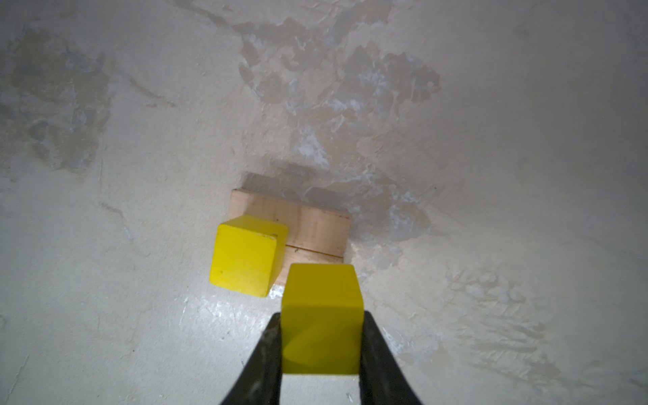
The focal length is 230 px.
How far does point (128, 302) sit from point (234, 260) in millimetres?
117

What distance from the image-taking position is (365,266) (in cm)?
15.4

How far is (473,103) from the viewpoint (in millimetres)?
144

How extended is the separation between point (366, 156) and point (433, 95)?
54mm

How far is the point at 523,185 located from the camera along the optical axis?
0.479 feet

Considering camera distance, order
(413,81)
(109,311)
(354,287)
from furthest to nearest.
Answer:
(109,311) → (413,81) → (354,287)

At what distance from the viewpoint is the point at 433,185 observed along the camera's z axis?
14.8cm

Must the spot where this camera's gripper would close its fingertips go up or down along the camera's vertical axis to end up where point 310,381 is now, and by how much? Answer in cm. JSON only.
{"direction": "down", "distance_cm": 7.0}

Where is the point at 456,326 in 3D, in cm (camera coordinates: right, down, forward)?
(9.2, 8.0, 15.4)

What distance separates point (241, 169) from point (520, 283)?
19.8 cm

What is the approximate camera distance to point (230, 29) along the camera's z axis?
147mm

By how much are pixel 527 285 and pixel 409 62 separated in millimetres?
156

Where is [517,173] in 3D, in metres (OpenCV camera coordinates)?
(0.126, -0.016, 0.146)

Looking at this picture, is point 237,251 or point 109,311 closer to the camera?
point 237,251

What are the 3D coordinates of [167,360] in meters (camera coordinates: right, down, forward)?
(-0.111, 0.109, 0.166)

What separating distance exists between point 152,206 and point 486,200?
0.224 m

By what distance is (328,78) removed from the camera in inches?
5.77

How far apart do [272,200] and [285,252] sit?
31 millimetres

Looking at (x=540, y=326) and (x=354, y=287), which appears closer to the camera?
(x=354, y=287)

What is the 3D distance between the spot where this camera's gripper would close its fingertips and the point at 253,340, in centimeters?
9.2

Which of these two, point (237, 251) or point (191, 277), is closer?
point (237, 251)

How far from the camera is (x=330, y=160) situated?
150 millimetres

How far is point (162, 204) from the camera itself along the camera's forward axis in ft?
0.516

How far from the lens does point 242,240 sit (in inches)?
4.36

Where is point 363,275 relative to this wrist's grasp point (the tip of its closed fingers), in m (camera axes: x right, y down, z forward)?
(0.030, -0.002, 0.060)

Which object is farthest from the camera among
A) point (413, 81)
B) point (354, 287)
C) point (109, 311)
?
point (109, 311)

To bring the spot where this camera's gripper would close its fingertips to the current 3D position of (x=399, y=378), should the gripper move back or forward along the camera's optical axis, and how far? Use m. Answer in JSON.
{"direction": "back", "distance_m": 0.032}
